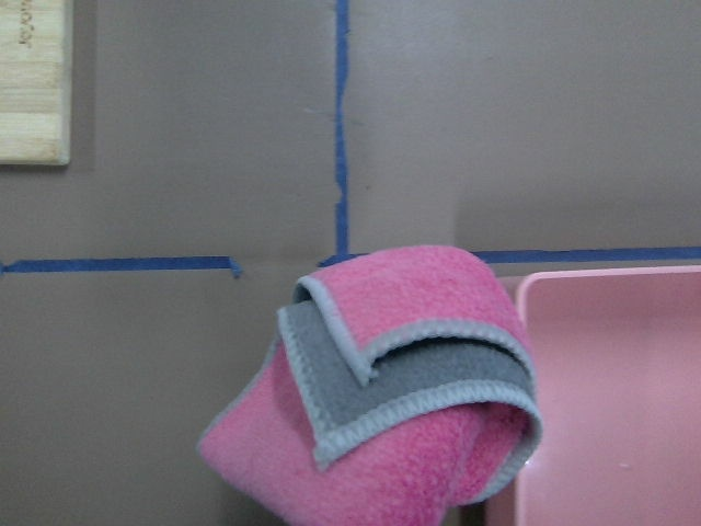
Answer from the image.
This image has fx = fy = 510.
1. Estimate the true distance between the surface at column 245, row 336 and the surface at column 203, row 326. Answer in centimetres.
3.5 cm
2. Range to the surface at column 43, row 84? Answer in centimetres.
38.1 cm
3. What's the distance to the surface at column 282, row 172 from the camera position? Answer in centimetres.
40.1 cm
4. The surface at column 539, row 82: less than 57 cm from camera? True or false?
True
